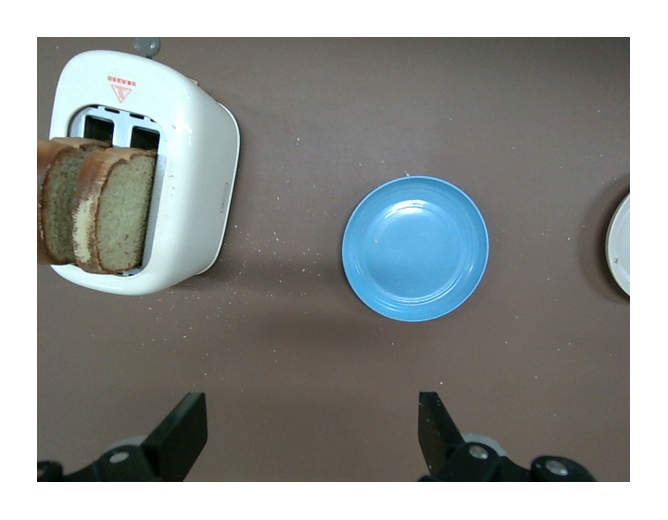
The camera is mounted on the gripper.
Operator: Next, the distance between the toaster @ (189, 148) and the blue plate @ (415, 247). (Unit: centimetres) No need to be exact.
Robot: 31
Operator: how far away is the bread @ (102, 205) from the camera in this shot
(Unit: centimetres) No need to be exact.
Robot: 27
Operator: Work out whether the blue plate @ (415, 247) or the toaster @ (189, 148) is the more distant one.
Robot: blue plate
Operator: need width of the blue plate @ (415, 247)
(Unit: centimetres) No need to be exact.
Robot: 20
